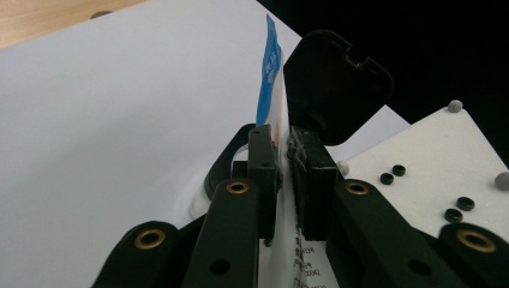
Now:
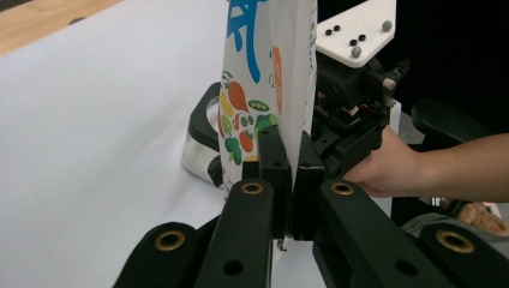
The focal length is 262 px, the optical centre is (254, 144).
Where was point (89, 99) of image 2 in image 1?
[94, 113]
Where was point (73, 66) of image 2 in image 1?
[84, 70]
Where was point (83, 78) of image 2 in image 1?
[92, 86]
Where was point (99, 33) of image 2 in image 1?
[121, 32]
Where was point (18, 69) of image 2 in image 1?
[19, 65]
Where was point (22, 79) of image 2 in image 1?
[20, 79]
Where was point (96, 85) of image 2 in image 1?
[106, 97]
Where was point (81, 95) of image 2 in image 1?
[85, 107]
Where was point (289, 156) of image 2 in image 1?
on the gripper
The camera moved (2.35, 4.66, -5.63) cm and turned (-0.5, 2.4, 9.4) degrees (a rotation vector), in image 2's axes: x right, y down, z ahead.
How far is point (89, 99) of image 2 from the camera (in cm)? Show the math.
Same point in image 1: (94, 113)
Lens distortion: small
Without the rotation = (94, 113) rotated by (0.5, -2.4, -9.4) degrees = (75, 138)
Disparity in y = 138 - 99 = 39 px
Pixels from centre = 138 - 144 = -6 px
Depth = (focal length × move down - pixels from centre × move ahead) / disparity = (262 × 4.66 - (-6) × (-5.63)) / 39 = (1220.92 - 33.78) / 39 = 1187.14 / 39 = 30.4 cm
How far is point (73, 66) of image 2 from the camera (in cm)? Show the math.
Same point in image 1: (84, 70)
Lens distortion: small
Without the rotation = (84, 70) rotated by (0.5, -2.4, -9.4) degrees = (57, 96)
Disparity in y = 96 - 66 = 30 px
Pixels from centre = 96 - 144 = -48 px
Depth = (focal length × move down - pixels from centre × move ahead) / disparity = (262 × 4.66 - (-48) × (-5.63)) / 30 = (1220.92 - 270.24) / 30 = 950.68 / 30 = 31.7 cm
